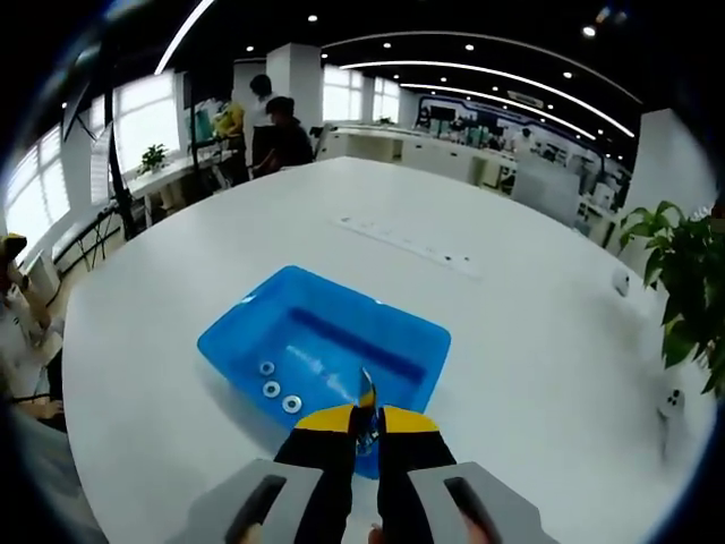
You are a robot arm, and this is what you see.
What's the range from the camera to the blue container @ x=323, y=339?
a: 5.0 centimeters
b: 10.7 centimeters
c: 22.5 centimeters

c

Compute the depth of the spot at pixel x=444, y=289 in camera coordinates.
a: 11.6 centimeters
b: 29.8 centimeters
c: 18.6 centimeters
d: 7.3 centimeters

b

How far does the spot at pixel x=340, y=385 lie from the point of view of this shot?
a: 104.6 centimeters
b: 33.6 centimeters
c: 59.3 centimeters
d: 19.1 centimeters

d

